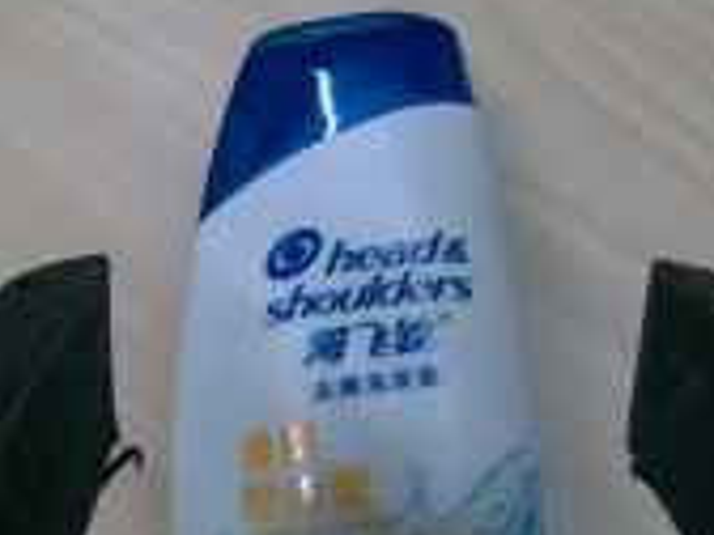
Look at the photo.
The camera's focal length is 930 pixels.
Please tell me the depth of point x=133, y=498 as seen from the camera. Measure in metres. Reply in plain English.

0.164m.

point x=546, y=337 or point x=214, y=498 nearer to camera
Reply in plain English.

point x=214, y=498

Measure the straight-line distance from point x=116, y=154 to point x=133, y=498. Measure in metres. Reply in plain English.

0.071m or so.

